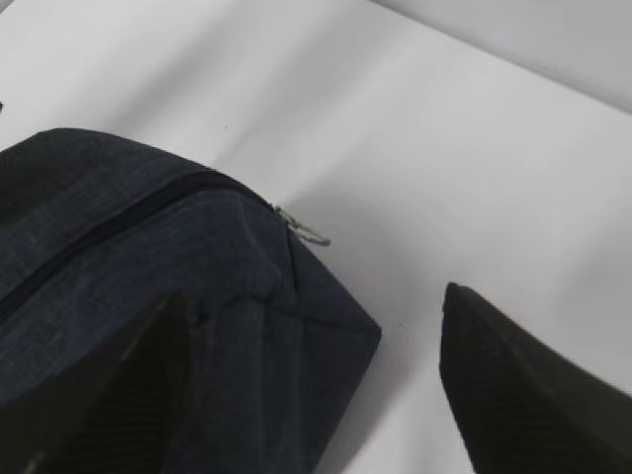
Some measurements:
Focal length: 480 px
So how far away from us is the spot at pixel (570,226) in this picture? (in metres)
0.261 m
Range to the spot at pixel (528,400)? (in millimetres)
77 mm
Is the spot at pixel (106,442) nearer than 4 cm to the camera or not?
no
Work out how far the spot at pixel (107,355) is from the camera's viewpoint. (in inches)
3.4 in
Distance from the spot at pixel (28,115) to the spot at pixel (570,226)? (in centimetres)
49.7 cm
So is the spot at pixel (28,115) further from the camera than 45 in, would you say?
no
